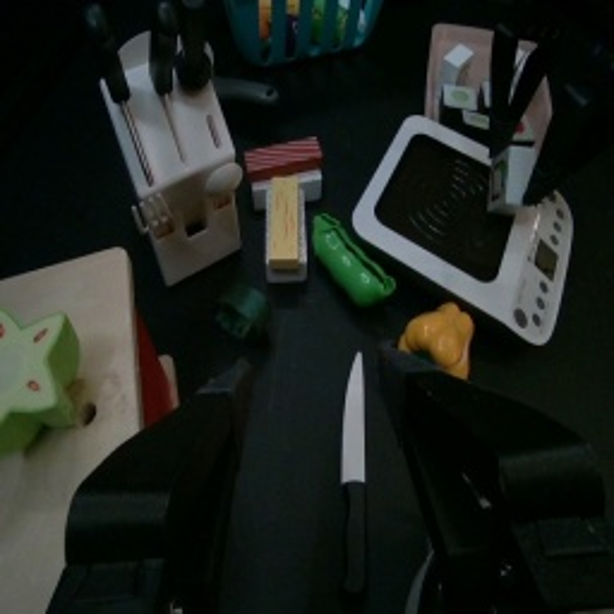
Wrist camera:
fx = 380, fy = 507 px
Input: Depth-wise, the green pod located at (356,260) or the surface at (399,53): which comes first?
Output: The green pod located at (356,260) is closer to the camera.
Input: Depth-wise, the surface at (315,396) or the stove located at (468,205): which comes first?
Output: The surface at (315,396) is closer to the camera.
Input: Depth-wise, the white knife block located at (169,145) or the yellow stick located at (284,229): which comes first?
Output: The white knife block is closer to the camera.
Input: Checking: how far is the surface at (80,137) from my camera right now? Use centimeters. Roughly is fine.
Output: I'd estimate 40cm.
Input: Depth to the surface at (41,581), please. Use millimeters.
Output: Maybe 147mm.
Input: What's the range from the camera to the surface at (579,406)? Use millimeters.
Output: Estimated at 287mm.
